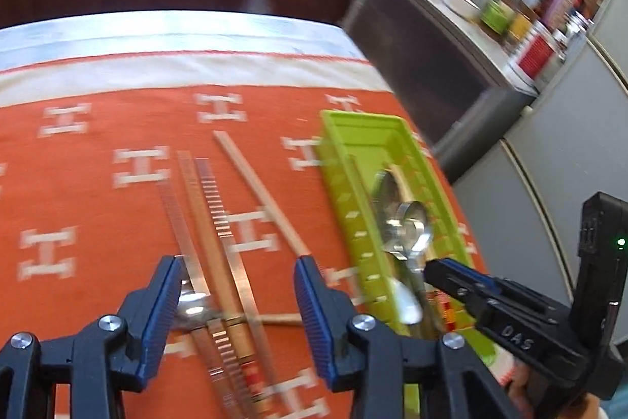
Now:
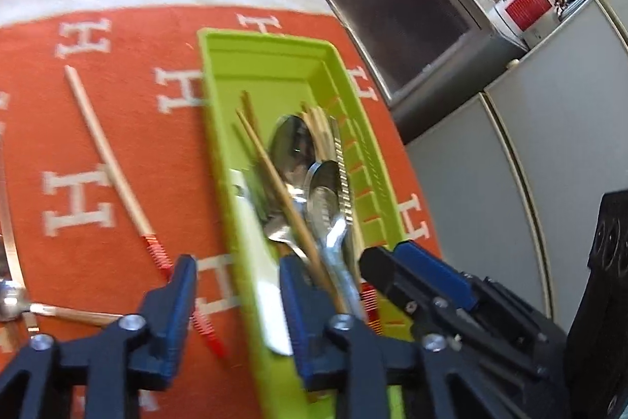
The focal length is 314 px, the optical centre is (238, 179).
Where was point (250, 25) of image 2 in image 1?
[337, 103]
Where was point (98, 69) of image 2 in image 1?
[240, 135]
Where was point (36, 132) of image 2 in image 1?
[201, 180]
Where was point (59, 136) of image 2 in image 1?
[222, 185]
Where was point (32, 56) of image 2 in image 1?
[178, 118]
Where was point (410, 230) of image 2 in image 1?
[465, 246]
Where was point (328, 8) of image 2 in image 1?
[385, 85]
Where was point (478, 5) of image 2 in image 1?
[494, 64]
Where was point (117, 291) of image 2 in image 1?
[284, 297]
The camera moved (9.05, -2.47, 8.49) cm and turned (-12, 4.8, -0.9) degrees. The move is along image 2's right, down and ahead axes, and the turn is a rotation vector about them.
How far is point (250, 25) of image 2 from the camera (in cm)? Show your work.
Same point in image 1: (337, 103)
Lens distortion: too large to triangulate
Depth: about 29.1 cm
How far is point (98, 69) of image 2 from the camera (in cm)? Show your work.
Same point in image 1: (240, 135)
Lens distortion: too large to triangulate
Depth: about 22.5 cm
